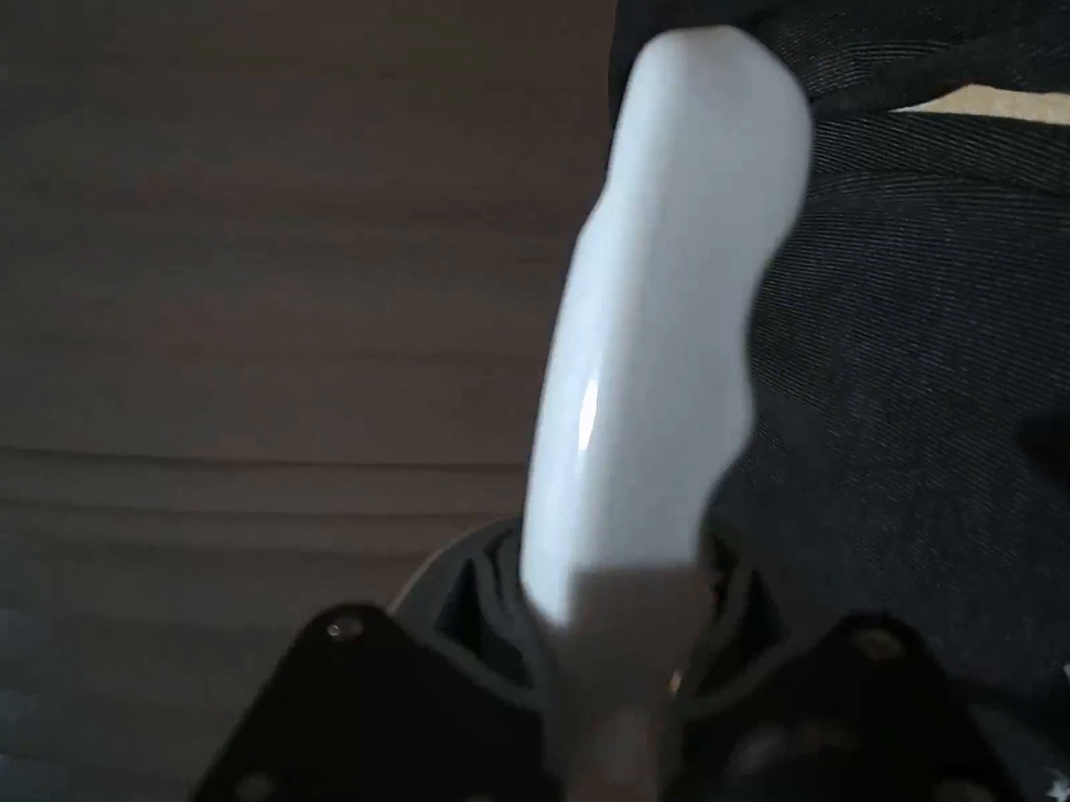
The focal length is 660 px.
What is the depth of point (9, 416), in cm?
97.8
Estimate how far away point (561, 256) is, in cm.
114.5
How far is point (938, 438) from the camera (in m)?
0.164
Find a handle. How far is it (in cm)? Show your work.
Position in the image: (656, 309)
Opposite edges: (538, 420), (730, 463)
Apparent size = √((730 − 538)² + (463 − 420)²) = 197 px
Physical size ≈ 2.6 cm
Depth = focal length × physical size ÷ apparent size = 660 × 2.6 ÷ 197 = 8.7 cm
